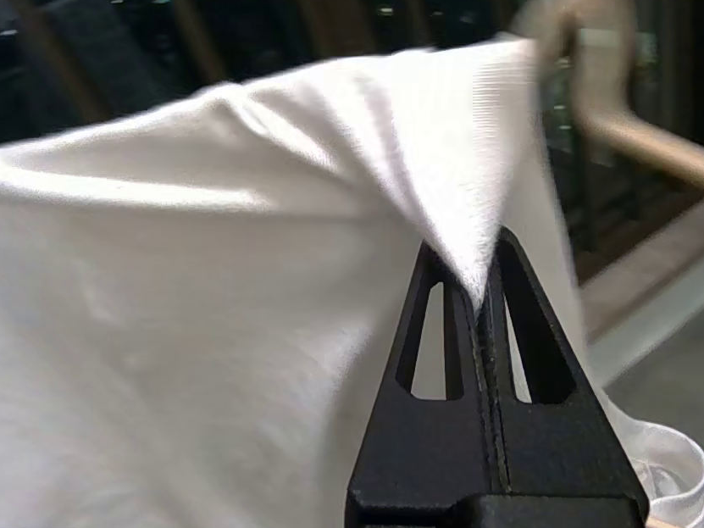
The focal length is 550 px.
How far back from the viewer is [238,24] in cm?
64.7

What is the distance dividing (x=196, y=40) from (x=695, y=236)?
3.223ft

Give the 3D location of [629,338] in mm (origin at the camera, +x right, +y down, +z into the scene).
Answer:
(568, 154, 1072)

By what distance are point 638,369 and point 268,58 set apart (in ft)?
3.14

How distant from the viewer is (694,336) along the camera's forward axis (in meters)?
1.15

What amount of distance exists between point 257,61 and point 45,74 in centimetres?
21.6

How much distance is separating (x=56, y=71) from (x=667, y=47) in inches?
38.47

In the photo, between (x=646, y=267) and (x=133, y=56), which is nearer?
(x=133, y=56)

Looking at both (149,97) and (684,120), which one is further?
(684,120)

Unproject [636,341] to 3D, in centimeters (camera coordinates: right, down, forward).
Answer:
(59.1, 16.3, 108.3)

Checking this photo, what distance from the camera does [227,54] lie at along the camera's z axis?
0.65 m

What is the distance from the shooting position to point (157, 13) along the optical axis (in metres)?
0.61

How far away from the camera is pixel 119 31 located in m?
0.60

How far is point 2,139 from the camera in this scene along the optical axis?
0.61 metres

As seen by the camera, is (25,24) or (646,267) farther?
(646,267)

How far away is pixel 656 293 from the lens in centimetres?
100.9

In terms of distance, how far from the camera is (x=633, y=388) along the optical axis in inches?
43.83

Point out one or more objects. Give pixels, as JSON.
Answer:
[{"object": "shirt", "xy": [156, 286]}]
